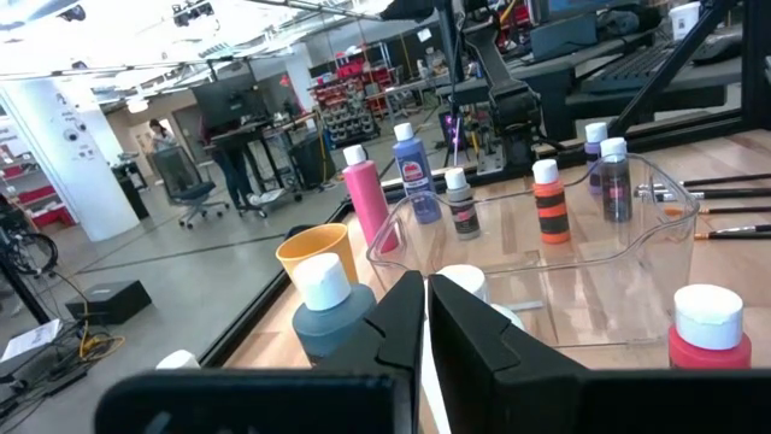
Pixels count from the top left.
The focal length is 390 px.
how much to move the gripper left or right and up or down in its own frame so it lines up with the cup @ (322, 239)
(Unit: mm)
Left 89 millimetres / down 119 millimetres
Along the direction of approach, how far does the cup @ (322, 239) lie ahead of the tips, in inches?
12.7 inches
